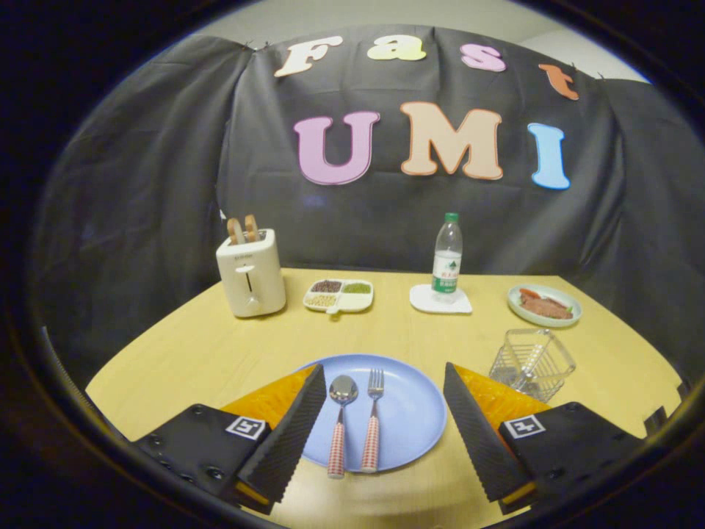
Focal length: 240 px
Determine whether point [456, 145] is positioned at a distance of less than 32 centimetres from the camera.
no
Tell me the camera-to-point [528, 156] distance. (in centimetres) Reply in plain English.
I'd say 59.1 centimetres.
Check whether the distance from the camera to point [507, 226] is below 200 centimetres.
yes
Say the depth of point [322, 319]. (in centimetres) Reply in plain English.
Maybe 47.6 centimetres.
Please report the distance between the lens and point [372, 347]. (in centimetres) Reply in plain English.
Close to 38.2 centimetres.
